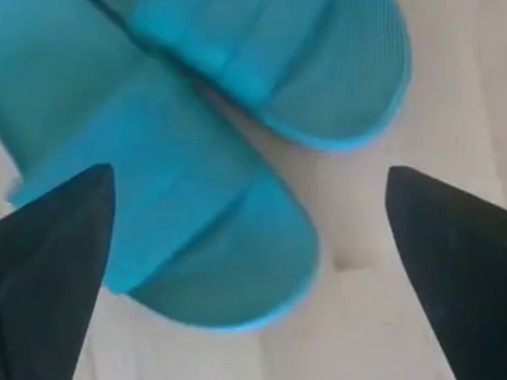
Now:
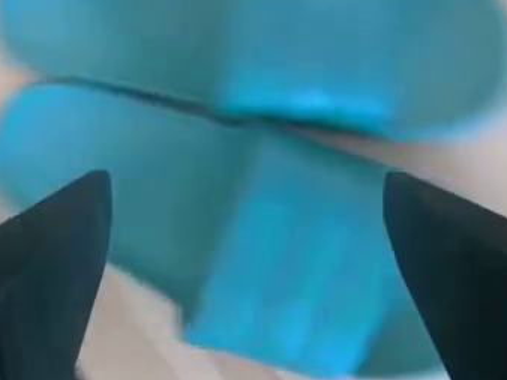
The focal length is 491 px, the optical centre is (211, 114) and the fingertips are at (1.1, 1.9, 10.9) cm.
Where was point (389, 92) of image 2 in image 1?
[277, 78]
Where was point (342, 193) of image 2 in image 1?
[195, 139]
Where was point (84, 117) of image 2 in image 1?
out of view
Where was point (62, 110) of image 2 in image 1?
out of view
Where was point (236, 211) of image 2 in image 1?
[101, 112]
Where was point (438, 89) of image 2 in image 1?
[320, 95]
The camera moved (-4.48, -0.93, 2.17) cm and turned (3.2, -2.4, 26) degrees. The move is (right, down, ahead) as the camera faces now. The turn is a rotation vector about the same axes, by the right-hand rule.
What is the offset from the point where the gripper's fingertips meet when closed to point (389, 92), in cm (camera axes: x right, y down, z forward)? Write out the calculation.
Same point in image 1: (277, 78)
Lens distortion: small
Without the rotation = (277, 78) rotated by (-3.2, 2.4, -26) degrees = (281, 75)
Parallax in x = 281 - 389 = -108 px
Pixels from centre = 281 - 211 = 70 px
Depth = (focal length * move right - pixels from centre * move ahead) / parallax = (491 * (-4.48) - 70 * 2.17) / (-108) = (-2199.68 - 151.9) / (-108) = -2351.58 / (-108) = 21.8 cm
Right of the camera = (x - centre x) * depth / focal length = (389 - 211) * 21.8 / 491 = 7.9 cm
Down from the camera = (y - centre y) * depth / focal length = (92 - 114) * 21.8 / 491 = -1.0 cm
Offset = (right, down, depth) - fingertips = (7.9, -1.0, 21.8) - (1.1, 1.9, 10.9) = (6.8, -2.9, 10.9) cm
Would closing now pinch that exact spot? no
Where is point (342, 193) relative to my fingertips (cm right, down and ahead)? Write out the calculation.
Same point in image 1: (195, 139)
Lens distortion: small
Without the rotation = (195, 139) rotated by (-3.2, 2.4, -26) degrees = (234, 166)
Parallax in x = 234 - 342 = -108 px
Pixels from centre = 234 - 211 = 23 px
Depth = (focal length * move right - pixels from centre * move ahead) / parallax = (491 * (-4.48) - 23 * 2.17) / (-108) = (-2199.68 - 49.91) / (-108) = -2249.59 / (-108) = 20.8 cm
Right of the camera = (x - centre x) * depth / focal length = (342 - 211) * 20.8 / 491 = 5.5 cm
Down from the camera = (y - centre y) * depth / focal length = (193 - 114) * 20.8 / 491 = 3.3 cm
Offset = (right, down, depth) - fingertips = (5.5, 3.3, 20.8) - (1.1, 1.9, 10.9) = (4.4, 1.4, 9.9) cm
Would closing now pinch that exact spot? no
